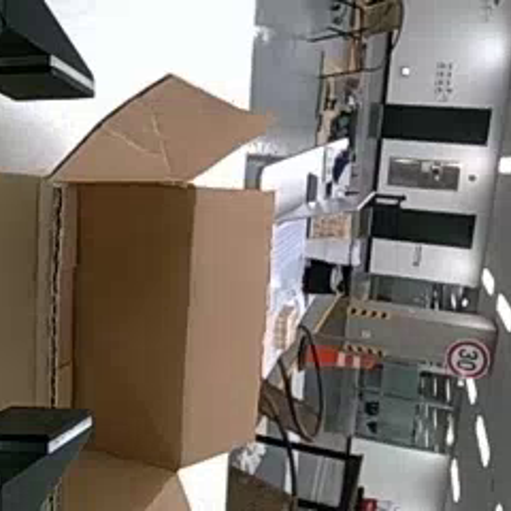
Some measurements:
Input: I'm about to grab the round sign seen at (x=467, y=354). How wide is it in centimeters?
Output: Approx. 44 centimetres
